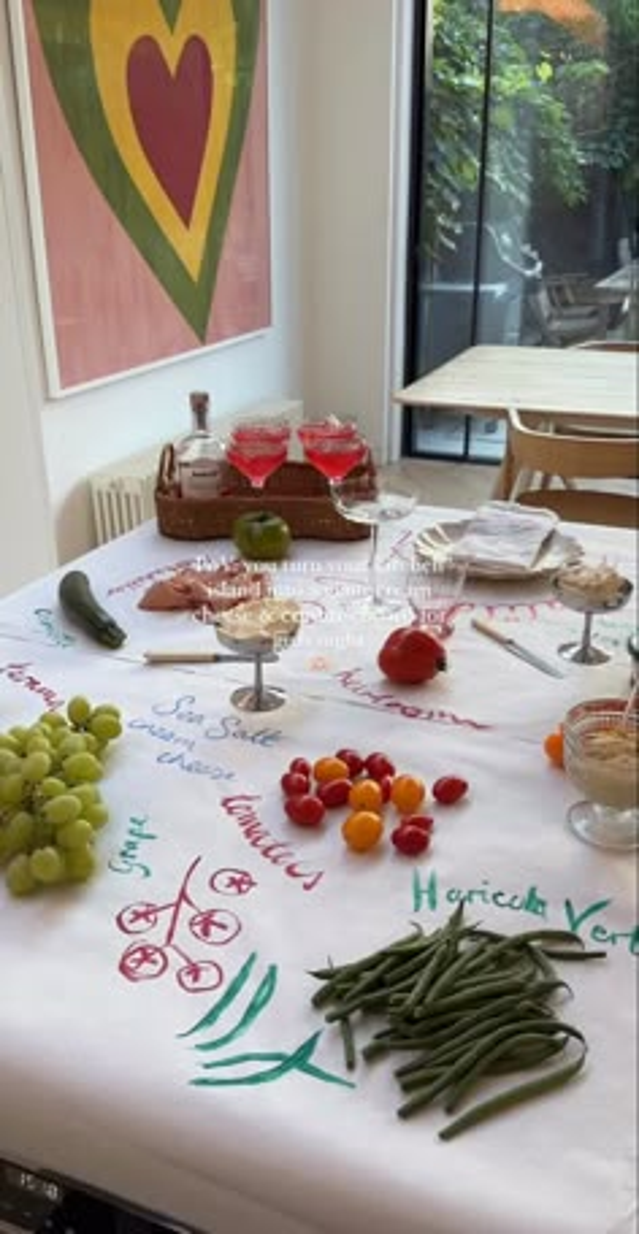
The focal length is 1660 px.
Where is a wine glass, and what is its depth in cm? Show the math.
Position in the image: (375, 512)
Opposite edges: (372, 469), (385, 612)
Span in pixels = sqrt((385 - 372)**2 + (612 - 469)**2) = 144 px
Physical span ~ 20.8 cm
Depth = focal length * physical span / span in pixels = 1660 * 20.8 / 144 = 239.8 cm
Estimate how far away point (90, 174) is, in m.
3.637
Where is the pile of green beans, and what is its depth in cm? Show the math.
Position in the image: (458, 1013)
Opposite edges: (312, 1002), (578, 1029)
Span in pixels = sqrt((578 - 312)**2 + (1029 - 1002)**2) = 267 px
Physical span ~ 24.7 cm
Depth = focal length * physical span / span in pixels = 1660 * 24.7 / 267 = 153.6 cm
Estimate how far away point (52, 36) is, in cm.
342.4
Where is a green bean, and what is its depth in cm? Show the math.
Position in the image: (513, 1097)
Opposite edges: (439, 1135), (583, 1062)
Span in pixels = sqrt((583 - 439)**2 + (1135 - 1062)**2) = 161 px
Physical span ~ 14.5 cm
Depth = focal length * physical span / span in pixels = 1660 * 14.5 / 161 = 149.5 cm
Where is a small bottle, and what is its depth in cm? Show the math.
Position in the image: (199, 455)
Opposite edges: (199, 391), (199, 499)
Span in pixels = 499 - 391 = 108 px
Physical span ~ 16.1 cm
Depth = focal length * physical span / span in pixels = 1660 * 16.1 / 108 = 247.5 cm
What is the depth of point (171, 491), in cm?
251.8
